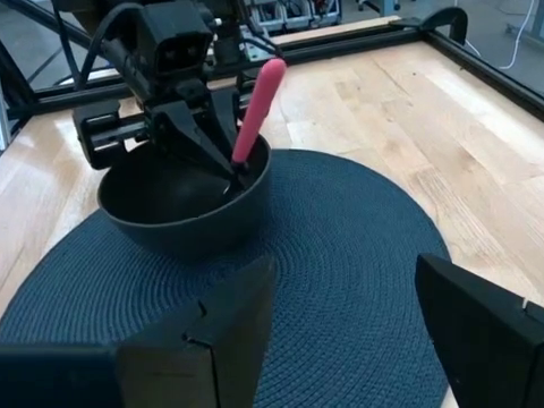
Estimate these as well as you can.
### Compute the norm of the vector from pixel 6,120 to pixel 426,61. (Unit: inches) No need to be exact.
27 inches

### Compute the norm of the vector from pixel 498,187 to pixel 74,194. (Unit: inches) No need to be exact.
19 inches

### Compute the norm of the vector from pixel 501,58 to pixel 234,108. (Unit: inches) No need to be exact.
116 inches

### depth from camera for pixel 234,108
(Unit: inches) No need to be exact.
13 inches

